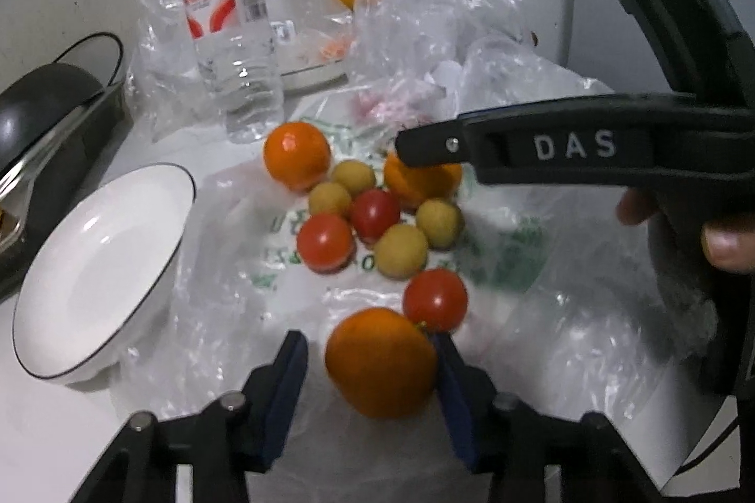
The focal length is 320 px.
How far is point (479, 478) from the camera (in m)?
0.091
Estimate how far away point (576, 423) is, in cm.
6.1
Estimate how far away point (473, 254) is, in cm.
16.1
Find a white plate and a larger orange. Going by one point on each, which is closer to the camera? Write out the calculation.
White plate: pixel (98, 280), depth ≈ 16.6 cm
Larger orange: pixel (381, 363), depth ≈ 9.1 cm
Depths: 9.1 < 16.6
Closer: larger orange
